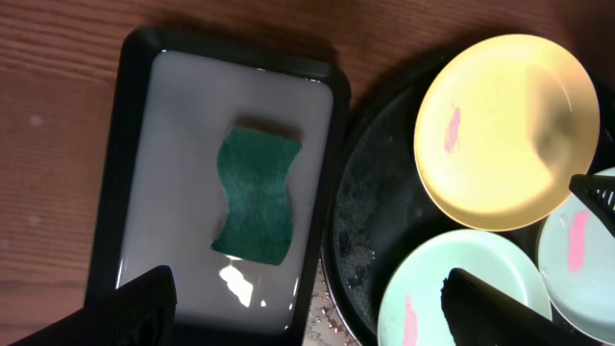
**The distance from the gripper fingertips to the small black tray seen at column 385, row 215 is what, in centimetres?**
23.4 cm

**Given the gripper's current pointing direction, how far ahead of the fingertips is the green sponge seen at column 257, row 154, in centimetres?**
17.7 cm

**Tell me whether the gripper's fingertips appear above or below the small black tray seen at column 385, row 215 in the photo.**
below

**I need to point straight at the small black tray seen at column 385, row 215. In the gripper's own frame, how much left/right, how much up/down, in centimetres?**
right: 7.7 cm, down: 10.5 cm

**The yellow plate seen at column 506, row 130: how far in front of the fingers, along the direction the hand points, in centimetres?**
23.2 cm

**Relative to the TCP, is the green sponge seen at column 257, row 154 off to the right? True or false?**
false

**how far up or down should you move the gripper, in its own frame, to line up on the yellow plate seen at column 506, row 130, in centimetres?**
down: 2.7 cm

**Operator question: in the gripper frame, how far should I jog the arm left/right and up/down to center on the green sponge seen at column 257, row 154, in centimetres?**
left: 4.5 cm, down: 3.1 cm

